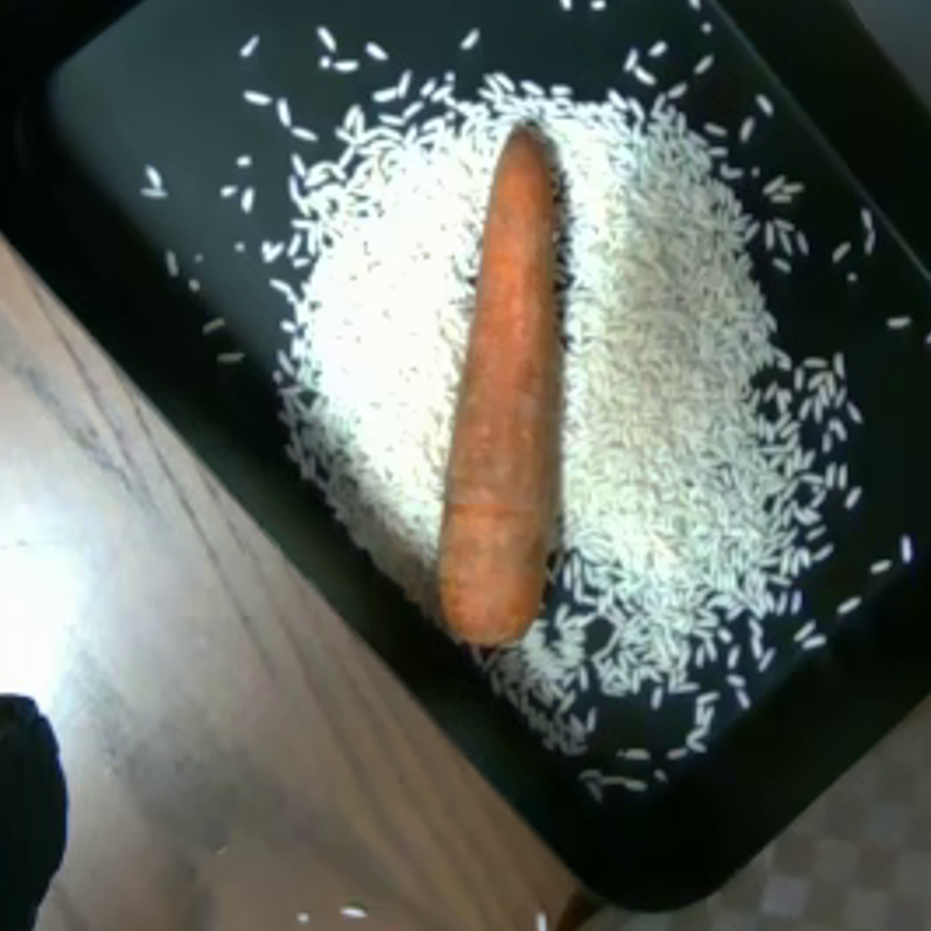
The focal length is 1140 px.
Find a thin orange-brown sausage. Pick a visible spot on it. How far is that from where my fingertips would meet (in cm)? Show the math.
Where the fingertips would meet: at (563, 754), depth ~ 9.5 cm
Thin orange-brown sausage: at (502, 495), depth ~ 28.0 cm
Forward = object depth - fingertip depth = 28.0 - 9.5 = 18.5 cm
Right of the fingertips ~ -1.7 cm
Down from the fingertips ~ 0.1 cm
Distance = sqrt(forward**2 + right**2 + down**2) = sqrt(18.5**2 + (-1.7)**2 + 0.1**2) = 18.6 cm
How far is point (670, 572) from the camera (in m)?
0.31
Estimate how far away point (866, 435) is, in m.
0.32
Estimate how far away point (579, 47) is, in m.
0.30
